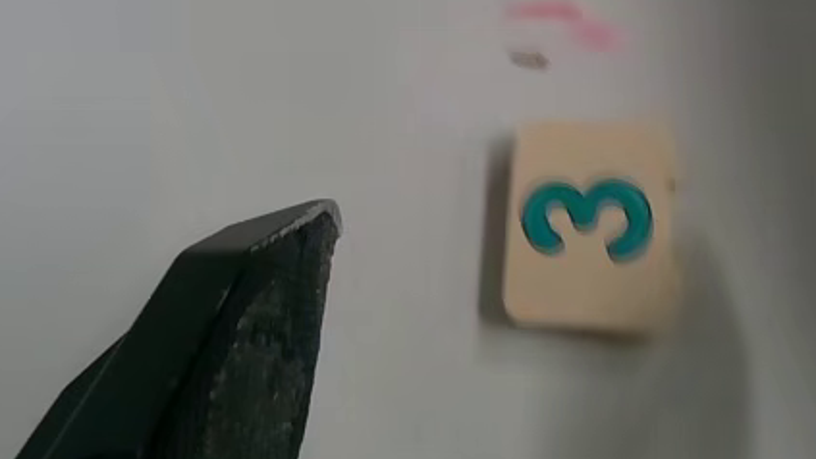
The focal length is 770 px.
**Question:** Does the left side of the frame lie nearer to the tile located at [591, 193] than the right side does? Return JSON.
**Answer:** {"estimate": "no"}

**Question:** Facing the lens head-on, would the tile located at [591, 193] be off to your left or right? Return JSON.
**Answer:** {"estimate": "left"}

